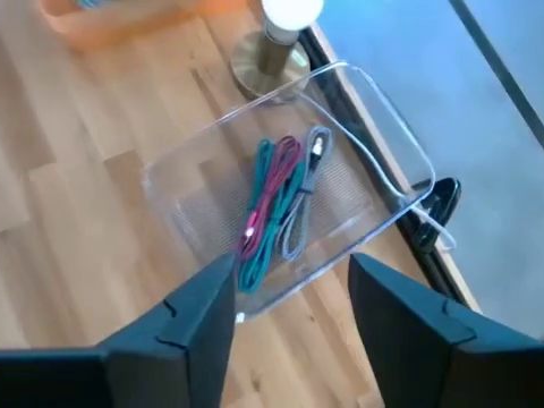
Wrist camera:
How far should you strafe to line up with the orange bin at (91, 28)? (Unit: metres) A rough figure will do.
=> 0.21 m left
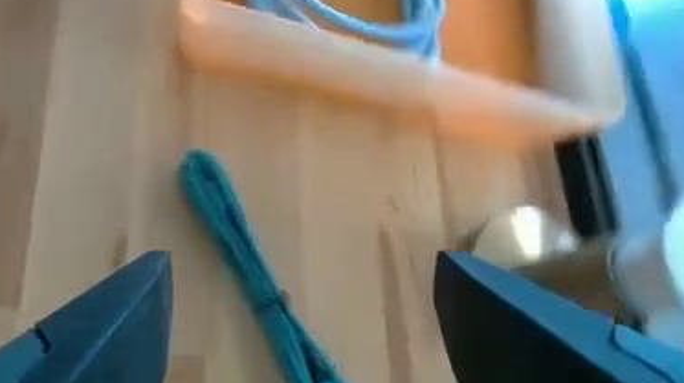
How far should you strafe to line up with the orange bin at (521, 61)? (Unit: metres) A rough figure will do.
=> 0.18 m right
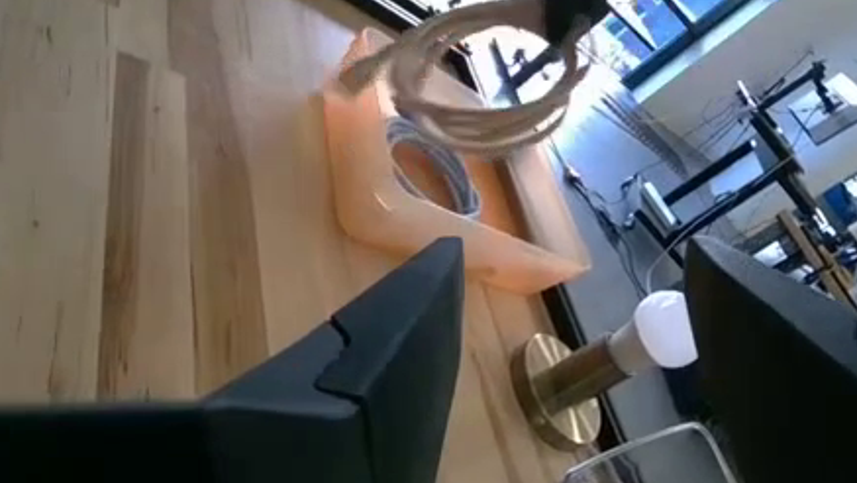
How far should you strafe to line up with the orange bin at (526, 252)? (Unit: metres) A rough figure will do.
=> 0.01 m left
